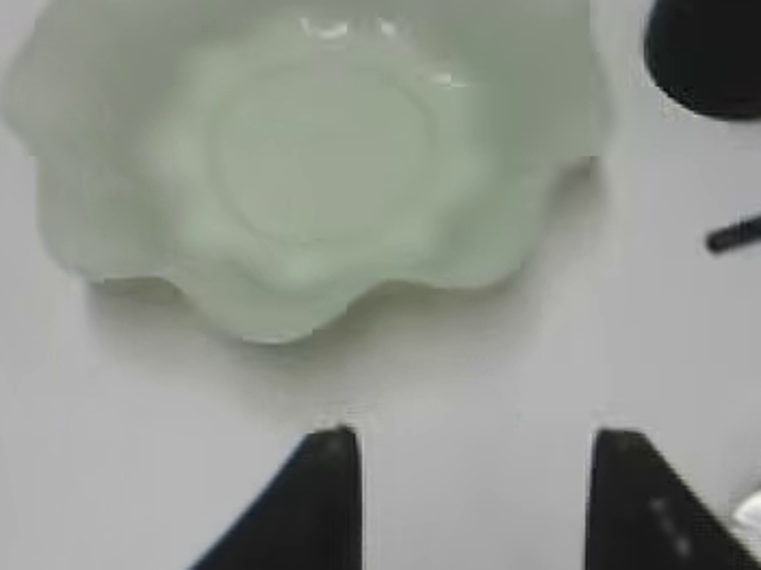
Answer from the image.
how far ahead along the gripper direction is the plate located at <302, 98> About 13.1in
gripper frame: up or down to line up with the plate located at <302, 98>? Down
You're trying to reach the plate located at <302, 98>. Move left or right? Left
